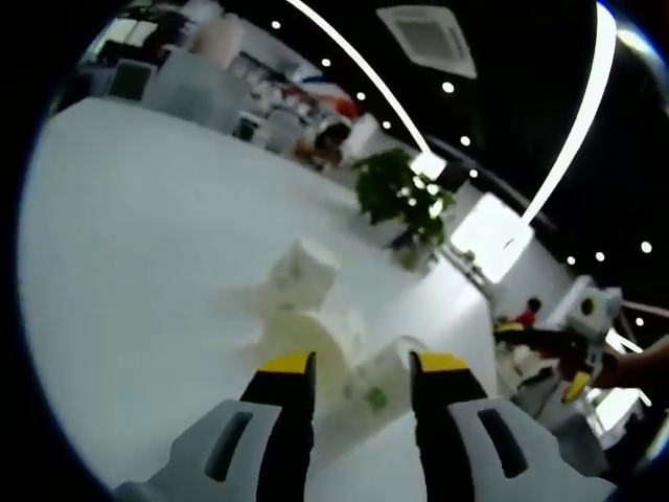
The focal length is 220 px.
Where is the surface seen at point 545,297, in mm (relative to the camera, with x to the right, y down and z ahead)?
(4320, 928, 3705)

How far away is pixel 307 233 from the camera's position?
1.477ft

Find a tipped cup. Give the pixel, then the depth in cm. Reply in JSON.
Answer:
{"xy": [315, 341], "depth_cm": 14.4}

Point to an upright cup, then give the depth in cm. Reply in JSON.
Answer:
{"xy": [388, 383], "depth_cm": 13.7}

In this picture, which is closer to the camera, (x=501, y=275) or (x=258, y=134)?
(x=258, y=134)

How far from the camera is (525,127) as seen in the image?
6.604ft

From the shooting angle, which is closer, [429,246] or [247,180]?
[247,180]

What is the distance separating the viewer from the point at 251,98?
297.2cm

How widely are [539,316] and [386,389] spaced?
5619 mm

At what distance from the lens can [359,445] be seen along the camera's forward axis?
14.4cm

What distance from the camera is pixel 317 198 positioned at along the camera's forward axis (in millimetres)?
752

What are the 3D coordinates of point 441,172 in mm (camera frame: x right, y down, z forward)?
(897, -906, 2131)

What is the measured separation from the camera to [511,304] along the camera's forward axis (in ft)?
13.491

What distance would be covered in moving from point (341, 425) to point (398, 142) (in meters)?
6.584

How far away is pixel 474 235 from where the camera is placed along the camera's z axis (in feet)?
15.500

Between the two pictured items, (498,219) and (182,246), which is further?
(498,219)

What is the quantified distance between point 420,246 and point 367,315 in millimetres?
414

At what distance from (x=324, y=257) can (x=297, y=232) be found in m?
0.238

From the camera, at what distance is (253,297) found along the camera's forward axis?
21.9 centimetres
